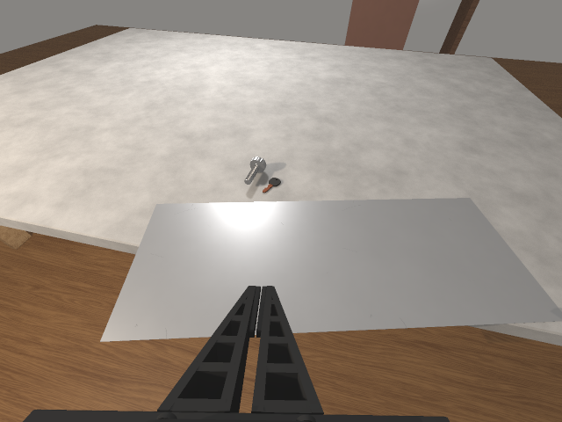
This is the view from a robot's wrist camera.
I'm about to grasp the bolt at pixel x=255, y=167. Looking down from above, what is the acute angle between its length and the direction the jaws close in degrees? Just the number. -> 73
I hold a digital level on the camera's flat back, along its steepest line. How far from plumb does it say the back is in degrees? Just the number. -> 48
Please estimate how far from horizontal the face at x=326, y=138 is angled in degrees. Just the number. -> 0
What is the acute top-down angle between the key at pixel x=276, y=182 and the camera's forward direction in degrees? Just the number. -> 35
